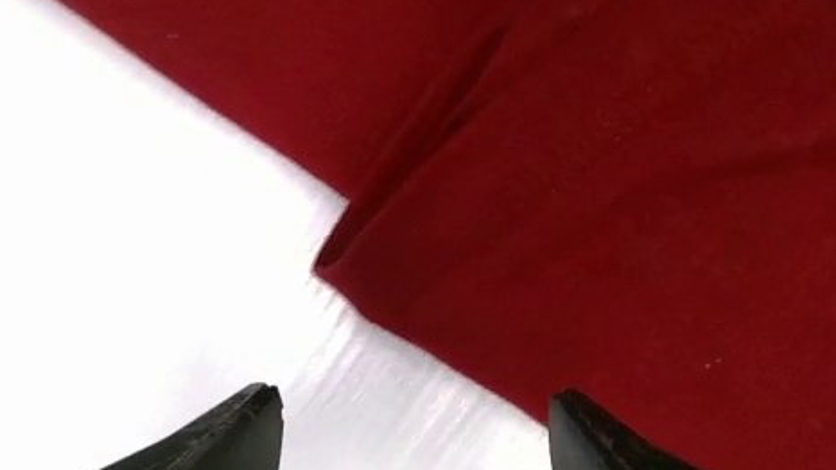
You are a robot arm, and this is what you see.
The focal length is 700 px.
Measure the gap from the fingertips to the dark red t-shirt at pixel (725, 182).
90 millimeters
